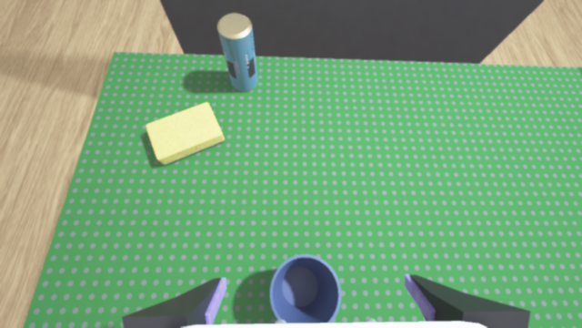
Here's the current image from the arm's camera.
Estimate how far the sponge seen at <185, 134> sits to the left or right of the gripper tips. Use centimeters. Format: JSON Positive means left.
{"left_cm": 19.8}

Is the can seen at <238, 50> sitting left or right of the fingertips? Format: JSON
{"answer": "left"}

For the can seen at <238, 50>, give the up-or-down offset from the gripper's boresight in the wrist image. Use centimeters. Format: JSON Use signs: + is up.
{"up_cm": 20.4}

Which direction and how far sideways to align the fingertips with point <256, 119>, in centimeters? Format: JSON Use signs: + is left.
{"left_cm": 8.4}

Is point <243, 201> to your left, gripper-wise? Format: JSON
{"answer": true}

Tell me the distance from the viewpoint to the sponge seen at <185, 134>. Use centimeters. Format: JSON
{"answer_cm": 42.5}

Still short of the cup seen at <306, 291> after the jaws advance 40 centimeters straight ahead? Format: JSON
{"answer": false}

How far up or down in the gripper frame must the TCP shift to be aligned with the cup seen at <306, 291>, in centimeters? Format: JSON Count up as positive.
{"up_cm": -15.6}

